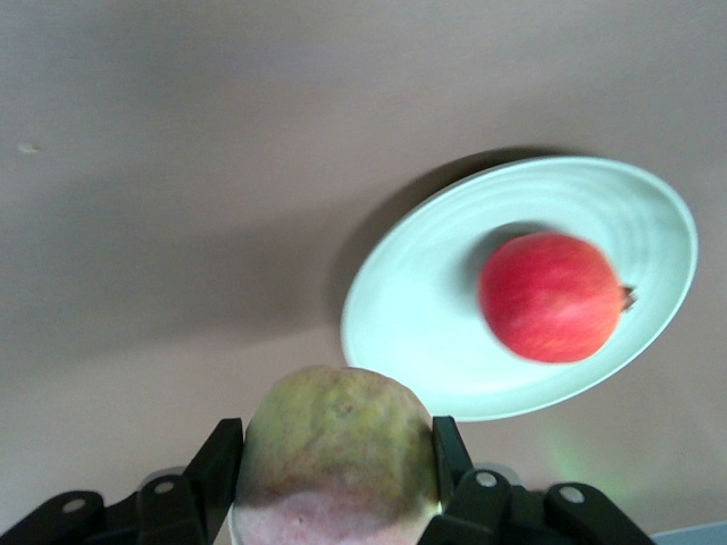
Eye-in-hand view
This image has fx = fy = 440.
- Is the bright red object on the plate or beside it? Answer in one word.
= On
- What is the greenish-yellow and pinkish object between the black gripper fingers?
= It looks like a round fruit with mottled skin.
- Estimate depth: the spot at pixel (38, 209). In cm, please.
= 24
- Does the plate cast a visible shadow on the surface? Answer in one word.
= Yes
